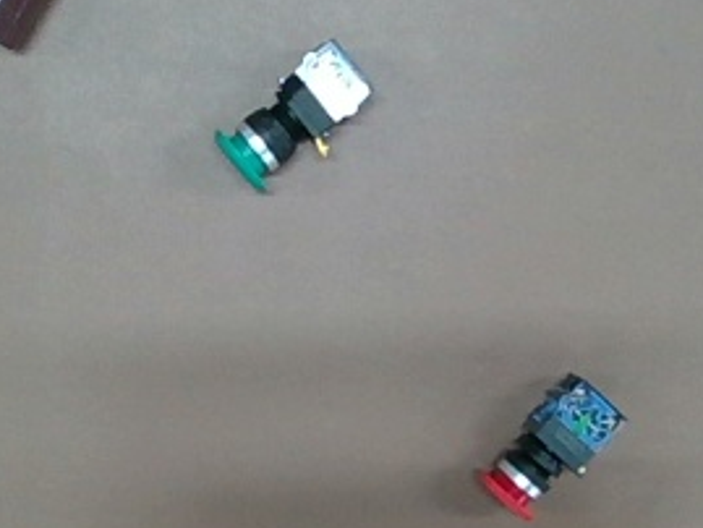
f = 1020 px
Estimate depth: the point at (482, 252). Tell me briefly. About 0.547 m.
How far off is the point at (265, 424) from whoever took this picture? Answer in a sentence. It's 0.551 m away.
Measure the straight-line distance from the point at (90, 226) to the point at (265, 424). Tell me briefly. Estimated: 0.142 m.
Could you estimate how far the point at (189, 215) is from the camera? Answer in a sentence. It's roughly 0.539 m from the lens.
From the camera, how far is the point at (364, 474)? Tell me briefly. Roughly 0.556 m.
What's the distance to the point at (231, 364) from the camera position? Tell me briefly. Close to 0.547 m.
